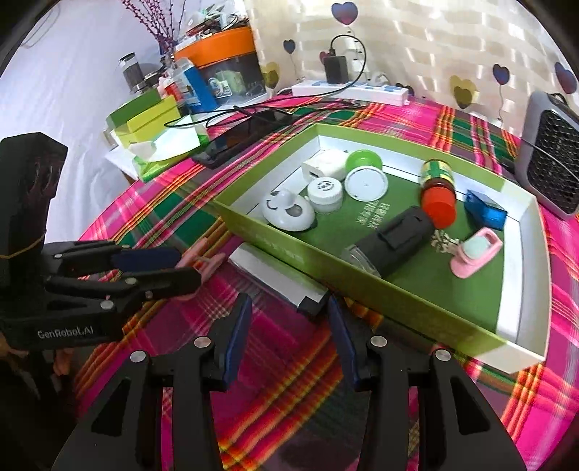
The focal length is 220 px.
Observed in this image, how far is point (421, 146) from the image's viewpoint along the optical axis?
0.158 metres

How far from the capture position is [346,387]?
0.316 feet

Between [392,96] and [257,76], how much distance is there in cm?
34.4

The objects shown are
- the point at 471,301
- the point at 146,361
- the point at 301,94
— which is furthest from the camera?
the point at 301,94

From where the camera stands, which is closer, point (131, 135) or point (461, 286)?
point (461, 286)

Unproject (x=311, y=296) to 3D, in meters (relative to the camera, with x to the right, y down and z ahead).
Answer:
(0.013, 0.031, 0.127)

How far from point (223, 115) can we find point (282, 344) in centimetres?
49.3

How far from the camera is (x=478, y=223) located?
0.399 ft

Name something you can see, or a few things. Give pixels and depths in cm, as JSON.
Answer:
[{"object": "green box", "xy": [344, 286], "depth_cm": 12.1}, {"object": "white charger", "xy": [324, 165], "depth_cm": 18.1}, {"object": "red-capped bottle", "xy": [436, 188], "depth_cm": 13.0}, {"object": "pink clip", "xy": [477, 253], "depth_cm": 10.0}]

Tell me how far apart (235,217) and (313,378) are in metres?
0.113

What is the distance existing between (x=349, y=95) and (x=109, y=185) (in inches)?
41.76

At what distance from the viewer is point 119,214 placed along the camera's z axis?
26.4cm

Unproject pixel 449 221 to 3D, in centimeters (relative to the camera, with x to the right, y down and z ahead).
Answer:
(11.5, -1.5, 12.8)

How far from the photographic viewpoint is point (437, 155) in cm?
15.3

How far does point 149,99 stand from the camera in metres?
0.389

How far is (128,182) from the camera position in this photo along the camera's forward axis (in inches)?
33.62

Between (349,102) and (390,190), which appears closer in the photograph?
(390,190)

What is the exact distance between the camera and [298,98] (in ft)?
1.367
